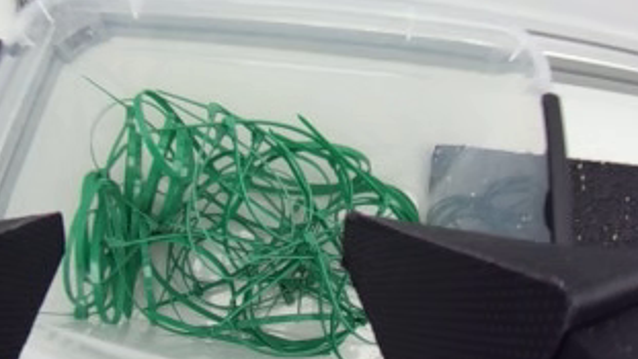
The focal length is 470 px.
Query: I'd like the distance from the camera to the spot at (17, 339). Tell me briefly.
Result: The spot at (17, 339) lies at roughly 7.8 cm from the camera.
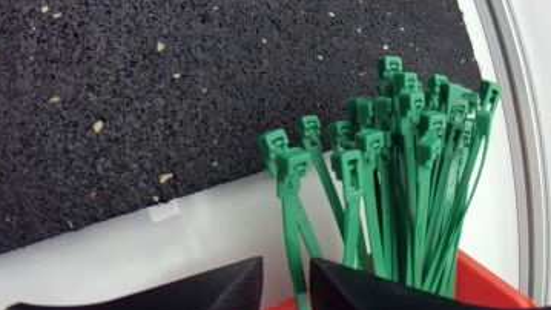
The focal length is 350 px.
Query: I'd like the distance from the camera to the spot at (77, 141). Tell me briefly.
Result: The spot at (77, 141) lies at roughly 13.1 cm from the camera.
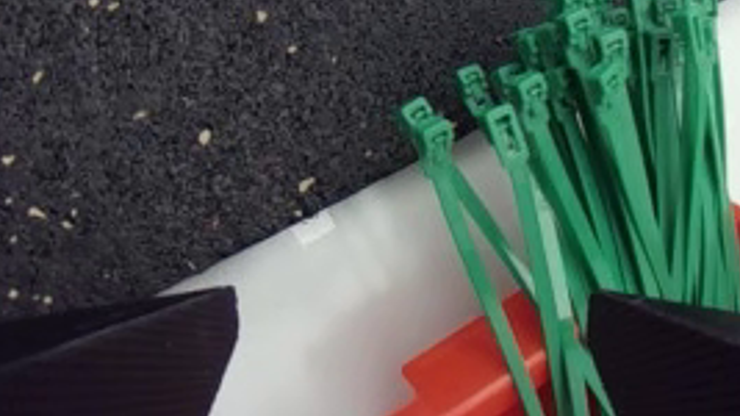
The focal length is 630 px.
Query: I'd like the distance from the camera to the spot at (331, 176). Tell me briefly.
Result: The spot at (331, 176) lies at roughly 21.7 cm from the camera.
